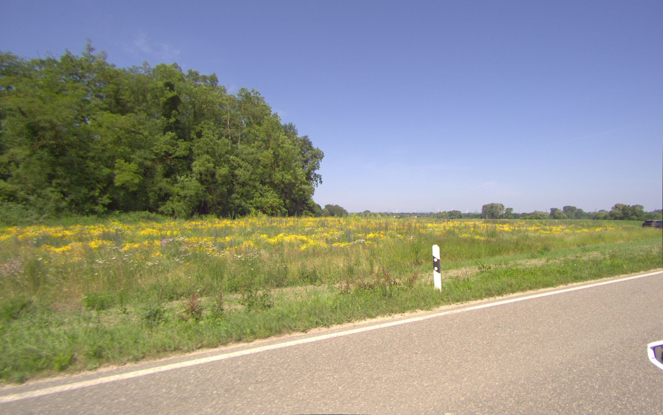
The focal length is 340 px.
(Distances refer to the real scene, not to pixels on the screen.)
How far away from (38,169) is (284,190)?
100 feet

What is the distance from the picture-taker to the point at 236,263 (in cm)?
952

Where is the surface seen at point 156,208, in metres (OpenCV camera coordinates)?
(-23.48, -0.20, 45.05)

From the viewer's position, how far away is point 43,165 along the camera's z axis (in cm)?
3368

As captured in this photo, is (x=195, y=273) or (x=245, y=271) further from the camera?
(x=245, y=271)

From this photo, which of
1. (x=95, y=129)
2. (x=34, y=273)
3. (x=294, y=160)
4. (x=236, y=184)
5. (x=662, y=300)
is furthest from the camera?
(x=294, y=160)

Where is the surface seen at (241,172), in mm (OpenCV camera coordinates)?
(-12891, -5024, 47441)

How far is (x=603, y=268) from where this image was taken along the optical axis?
8736 millimetres

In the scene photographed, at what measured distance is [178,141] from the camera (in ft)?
139

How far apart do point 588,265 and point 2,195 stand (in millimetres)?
46673

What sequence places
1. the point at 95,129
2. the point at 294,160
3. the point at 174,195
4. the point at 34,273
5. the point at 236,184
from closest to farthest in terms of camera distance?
the point at 34,273
the point at 95,129
the point at 174,195
the point at 236,184
the point at 294,160

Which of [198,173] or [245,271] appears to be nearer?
[245,271]

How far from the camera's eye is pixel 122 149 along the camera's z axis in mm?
38301

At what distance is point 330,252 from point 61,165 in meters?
35.9

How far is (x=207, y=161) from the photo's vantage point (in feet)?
134

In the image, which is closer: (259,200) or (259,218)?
(259,218)

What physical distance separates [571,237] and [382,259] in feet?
66.2

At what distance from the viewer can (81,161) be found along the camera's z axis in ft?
115

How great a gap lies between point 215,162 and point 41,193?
18.8 m

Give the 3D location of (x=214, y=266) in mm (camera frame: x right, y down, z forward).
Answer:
(-3208, 1447, 9117)

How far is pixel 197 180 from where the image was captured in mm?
41976

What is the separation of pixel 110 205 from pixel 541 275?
46067mm

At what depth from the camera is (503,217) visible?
5460cm
